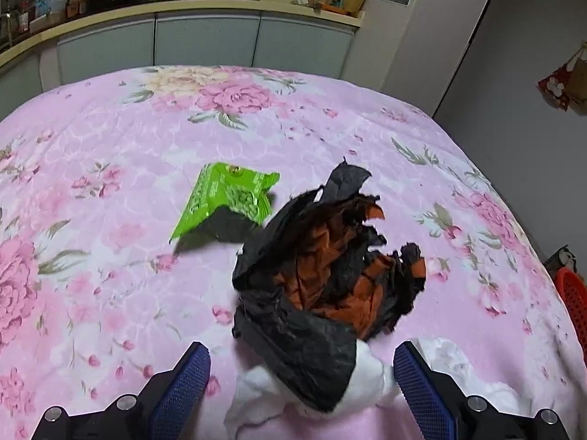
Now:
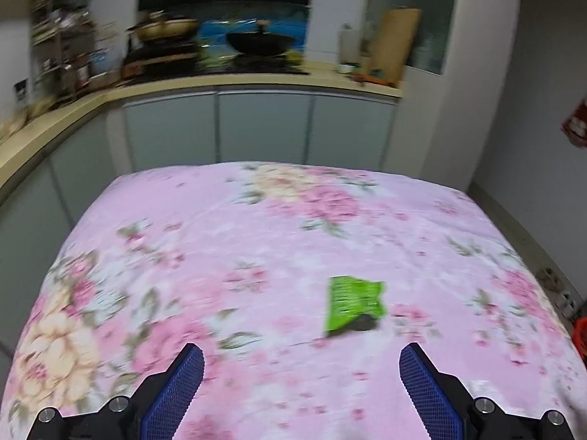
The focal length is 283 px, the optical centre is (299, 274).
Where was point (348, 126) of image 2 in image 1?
[298, 52]
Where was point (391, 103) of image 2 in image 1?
[348, 32]
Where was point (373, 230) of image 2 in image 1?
[286, 122]
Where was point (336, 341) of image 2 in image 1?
[187, 258]
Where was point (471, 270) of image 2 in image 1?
[424, 181]
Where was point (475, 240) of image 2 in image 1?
[431, 150]
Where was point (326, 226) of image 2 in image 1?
[220, 117]
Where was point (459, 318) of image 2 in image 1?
[404, 237]
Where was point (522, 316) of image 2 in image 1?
[496, 248]
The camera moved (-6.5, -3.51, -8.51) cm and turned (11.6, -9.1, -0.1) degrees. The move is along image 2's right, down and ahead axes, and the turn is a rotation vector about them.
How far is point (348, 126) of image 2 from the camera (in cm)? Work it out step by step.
Same point in image 1: (298, 52)
Lens distortion: too large to triangulate
Depth by eye ≈ 106.0 cm
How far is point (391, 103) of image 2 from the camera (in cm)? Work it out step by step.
Same point in image 1: (348, 32)
Lens distortion: too large to triangulate
Depth by eye ≈ 100.5 cm
